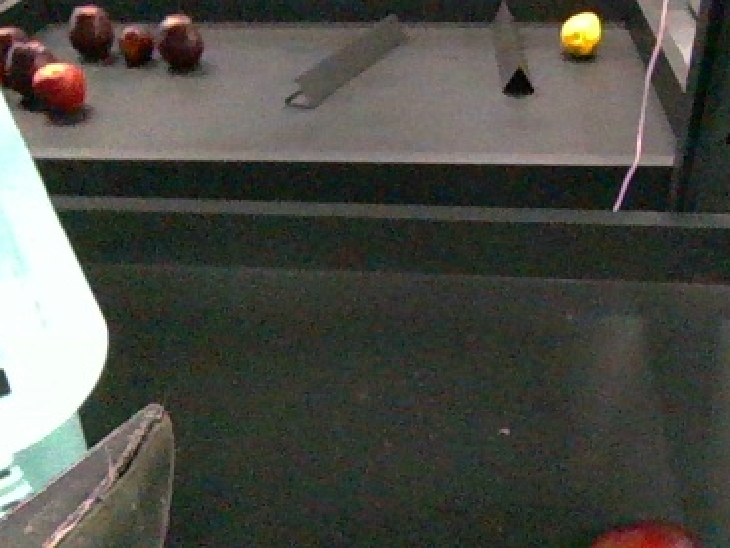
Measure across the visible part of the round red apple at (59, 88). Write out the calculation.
True size ≈ 7.5 cm
Endpoints: (32, 88), (86, 88)
Size in the image = 86 − 32 = 54 px
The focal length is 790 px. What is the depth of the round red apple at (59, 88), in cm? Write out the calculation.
Distance = focal length × true size / size in the image = 790 × 7.5 / 54 = 109.7 cm
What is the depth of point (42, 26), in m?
1.493
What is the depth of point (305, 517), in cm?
56.9
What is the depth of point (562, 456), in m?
0.620
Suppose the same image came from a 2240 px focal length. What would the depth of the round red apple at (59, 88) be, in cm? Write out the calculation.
Distance = focal length × true size / size in the image = 2240 × 7.5 / 54 = 311.1 cm
